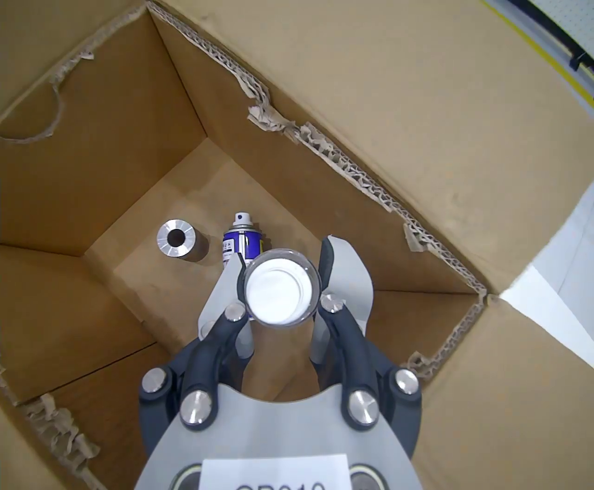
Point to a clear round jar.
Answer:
(281, 293)

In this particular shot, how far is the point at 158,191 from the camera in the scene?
0.916 feet

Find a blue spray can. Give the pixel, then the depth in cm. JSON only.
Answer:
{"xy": [242, 236], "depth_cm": 23.7}

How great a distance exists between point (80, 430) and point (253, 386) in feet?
0.52

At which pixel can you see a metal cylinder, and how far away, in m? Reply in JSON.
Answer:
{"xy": [181, 240], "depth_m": 0.238}

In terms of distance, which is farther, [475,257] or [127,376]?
[127,376]

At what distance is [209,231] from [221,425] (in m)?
0.24

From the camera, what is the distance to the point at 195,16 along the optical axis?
139 millimetres

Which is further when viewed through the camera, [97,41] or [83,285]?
[83,285]

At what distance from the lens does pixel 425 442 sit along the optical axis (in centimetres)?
10.5

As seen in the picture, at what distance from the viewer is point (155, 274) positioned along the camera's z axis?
0.860 ft

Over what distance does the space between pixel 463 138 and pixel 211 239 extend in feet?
0.83

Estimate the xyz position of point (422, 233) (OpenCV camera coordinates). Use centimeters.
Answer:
(7.4, -0.5, 12.6)

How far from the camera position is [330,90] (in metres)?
0.13

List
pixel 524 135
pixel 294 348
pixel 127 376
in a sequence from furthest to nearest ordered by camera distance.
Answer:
pixel 294 348 → pixel 127 376 → pixel 524 135

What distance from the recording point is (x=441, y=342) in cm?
12.5

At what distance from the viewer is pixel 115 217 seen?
26.5 centimetres

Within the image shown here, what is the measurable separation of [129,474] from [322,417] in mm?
160

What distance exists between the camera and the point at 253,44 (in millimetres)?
135

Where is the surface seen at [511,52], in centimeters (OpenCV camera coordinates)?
(13.5, -11.6, 11.9)
